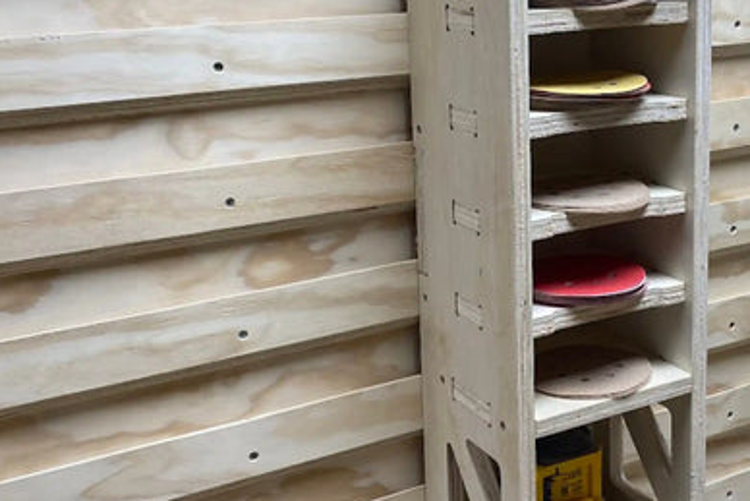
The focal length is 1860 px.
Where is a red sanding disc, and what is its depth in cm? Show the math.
Location: (586, 279)
Edges: (536, 281), (646, 275)
Apparent size = √((646 - 536)² + (281 - 275)²) = 110 px
Physical size ≈ 11.5 cm
Distance = focal length · physical size / apparent size = 1860 · 11.5 / 110 = 194.5 cm
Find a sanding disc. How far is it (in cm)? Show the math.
Location: (590, 372)
Edges: (536, 372), (650, 370)
Apparent size = √((650 - 536)² + (372 - 370)²) = 114 px
Physical size ≈ 12.1 cm
Distance = focal length · physical size / apparent size = 1860 · 12.1 / 114 = 197.4 cm
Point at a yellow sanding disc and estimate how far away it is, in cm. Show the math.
Location: (594, 86)
Edges: (532, 88), (650, 84)
Apparent size = √((650 - 532)² + (88 - 84)²) = 118 px
Physical size ≈ 11.9 cm
Distance = focal length · physical size / apparent size = 1860 · 11.9 / 118 = 187.6 cm
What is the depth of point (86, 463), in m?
1.875
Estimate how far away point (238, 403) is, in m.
1.964
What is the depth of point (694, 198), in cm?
194.2
